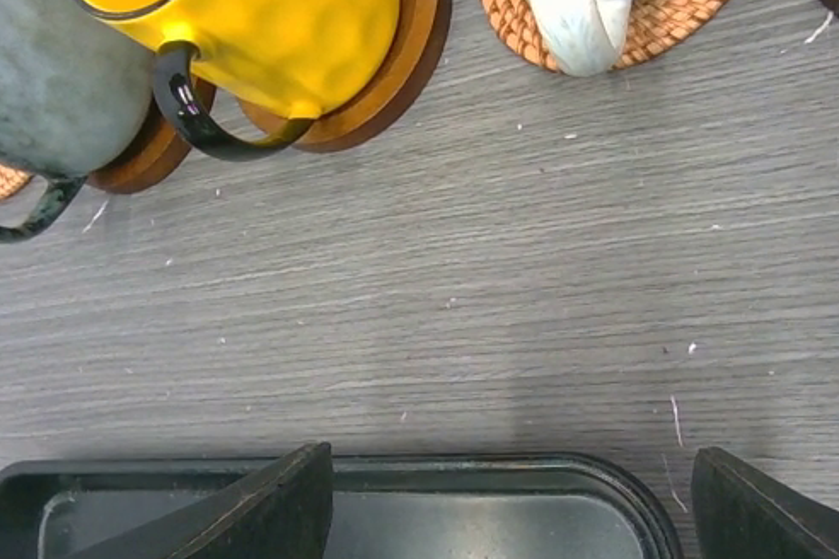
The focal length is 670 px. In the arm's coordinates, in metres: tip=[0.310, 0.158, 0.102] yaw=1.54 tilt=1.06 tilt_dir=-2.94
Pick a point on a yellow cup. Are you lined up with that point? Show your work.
Yellow cup: at (292, 36)
Where the gripper would land if lowered vertically: (592, 464)
Gap right in the image ≈ -0.093 m
Gap up in the image ≈ 0.145 m
Image right, in the arm's axes = (cos(yaw), sin(yaw)) = (cos(1.54), sin(1.54)) = (0.031, 1.000)
Image up, in the arm's axes = (-sin(yaw), cos(yaw)) = (-1.000, 0.031)
Move = gap right * image right + gap up * image up = -0.093 * (0.031, 1.000) + 0.145 * (-1.000, 0.031) = (-0.148, -0.089) m
Goal = tip + move = (0.310, 0.158) + (-0.148, -0.089) = (0.162, 0.069) m
Length of the move = sqrt((-0.148)^2 + (-0.089)^2) = 0.173 m
Lined up (within 0.02 m)? 0.173 >= 0.02, so no
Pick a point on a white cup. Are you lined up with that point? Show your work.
White cup: at (580, 2)
Where the gripper would land if lowered vertically: (592, 464)
Gap right in the image ≈ 0.016 m
Gap up in the image ≈ 0.113 m
Image right, in the arm's axes = (cos(yaw), sin(yaw)) = (cos(1.54), sin(1.54)) = (0.031, 1.000)
Image up, in the arm's axes = (-sin(yaw), cos(yaw)) = (-1.000, 0.031)
Move = gap right * image right + gap up * image up = 0.016 * (0.031, 1.000) + 0.113 * (-1.000, 0.031) = (-0.113, 0.020) m
Goal = tip + move = (0.310, 0.158) + (-0.113, 0.020) = (0.197, 0.178) m
Length of the move = sqrt((-0.113)^2 + 0.020^2) = 0.115 m
Lined up (within 0.02 m)? 0.115 >= 0.02, so no
